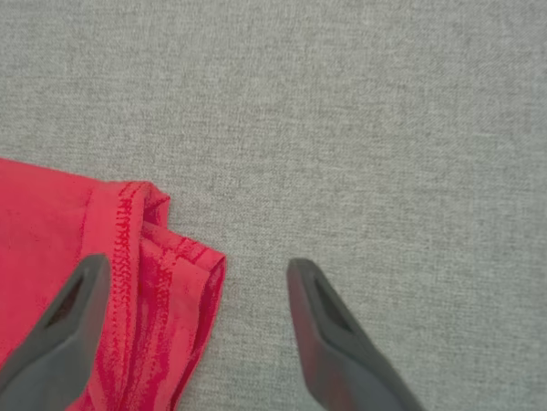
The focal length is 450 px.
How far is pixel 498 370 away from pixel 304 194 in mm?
92

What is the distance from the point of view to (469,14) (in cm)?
20.5

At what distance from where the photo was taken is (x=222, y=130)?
0.623 feet

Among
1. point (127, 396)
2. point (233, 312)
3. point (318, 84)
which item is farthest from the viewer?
point (318, 84)

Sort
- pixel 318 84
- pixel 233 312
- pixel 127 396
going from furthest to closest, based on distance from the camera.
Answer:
pixel 318 84 > pixel 233 312 > pixel 127 396

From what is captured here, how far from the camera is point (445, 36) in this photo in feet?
0.66

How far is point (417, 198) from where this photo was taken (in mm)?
185

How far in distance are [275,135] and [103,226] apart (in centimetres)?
8.0

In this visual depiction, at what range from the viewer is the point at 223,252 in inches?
7.02

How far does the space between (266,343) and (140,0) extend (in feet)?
0.54

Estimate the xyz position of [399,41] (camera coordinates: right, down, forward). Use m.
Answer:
(0.050, -0.067, 0.201)

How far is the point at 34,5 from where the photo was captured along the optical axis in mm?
206

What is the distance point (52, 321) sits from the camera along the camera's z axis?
7.8 cm

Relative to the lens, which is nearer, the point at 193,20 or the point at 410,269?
the point at 410,269

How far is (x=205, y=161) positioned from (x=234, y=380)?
0.289ft

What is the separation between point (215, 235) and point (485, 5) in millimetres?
146

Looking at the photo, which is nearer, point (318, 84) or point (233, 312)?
point (233, 312)

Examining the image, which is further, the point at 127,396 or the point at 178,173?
the point at 178,173

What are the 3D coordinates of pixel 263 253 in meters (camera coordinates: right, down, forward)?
(-0.004, 0.019, 0.179)

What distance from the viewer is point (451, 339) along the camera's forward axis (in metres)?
0.17

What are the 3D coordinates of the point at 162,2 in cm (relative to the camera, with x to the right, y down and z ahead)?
(-5.1, -9.4, 20.5)

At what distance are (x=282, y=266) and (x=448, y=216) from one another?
6.4 cm

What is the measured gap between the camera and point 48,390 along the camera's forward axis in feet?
0.22
